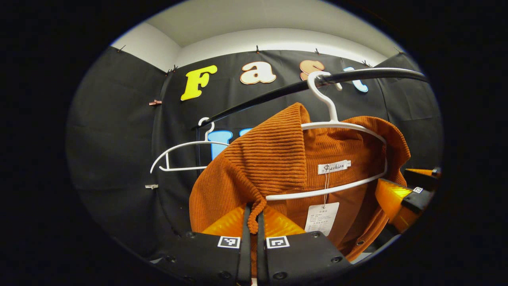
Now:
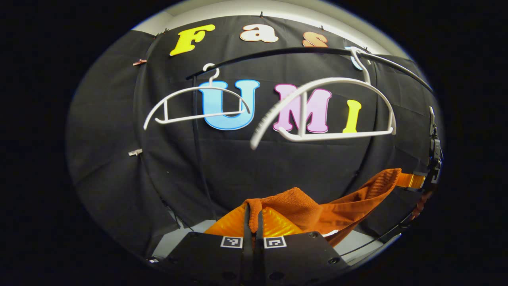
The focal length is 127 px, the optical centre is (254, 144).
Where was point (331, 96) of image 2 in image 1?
hidden
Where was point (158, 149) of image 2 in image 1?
[172, 188]
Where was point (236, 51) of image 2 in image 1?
[238, 95]
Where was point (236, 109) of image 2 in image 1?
hidden
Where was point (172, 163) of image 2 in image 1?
[185, 201]
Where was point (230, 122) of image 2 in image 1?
hidden
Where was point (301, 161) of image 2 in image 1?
hidden
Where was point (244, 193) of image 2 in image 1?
hidden
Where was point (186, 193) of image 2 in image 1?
hidden
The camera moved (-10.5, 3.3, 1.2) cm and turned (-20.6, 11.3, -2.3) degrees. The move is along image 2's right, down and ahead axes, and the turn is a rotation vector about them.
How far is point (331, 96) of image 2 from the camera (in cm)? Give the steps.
Same point in image 1: hidden, so can't triangulate
Depth ≈ 62.6 cm
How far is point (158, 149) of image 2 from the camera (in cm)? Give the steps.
Same point in image 1: (172, 188)
Lens distortion: too large to triangulate
Depth ≈ 69.0 cm
